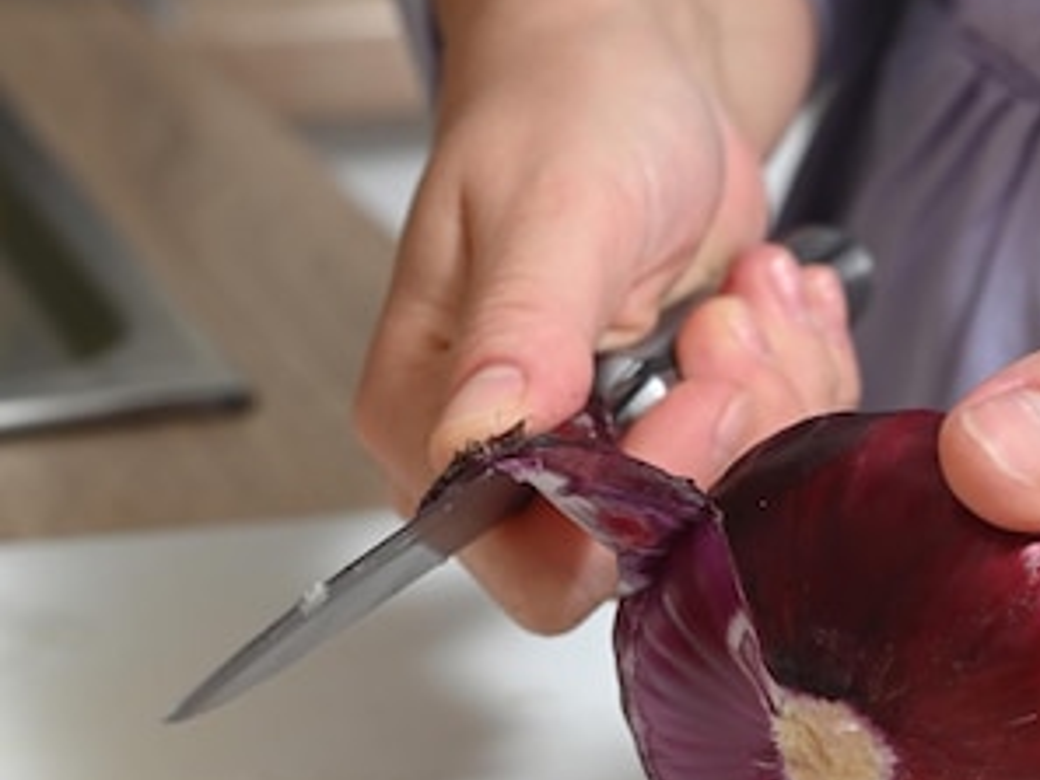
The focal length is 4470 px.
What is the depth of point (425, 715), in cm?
79.8
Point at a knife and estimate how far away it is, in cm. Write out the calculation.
Pixel: (484, 498)
Edges: (169, 722), (849, 239)
Apparent span = √((849 − 169)² + (722 − 239)²) = 834 px
True span ≈ 13.0 cm
Depth = focal length × true span ÷ apparent span = 4470 × 13.0 ÷ 834 = 69.7 cm
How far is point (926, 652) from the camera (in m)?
0.639
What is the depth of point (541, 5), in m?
0.800
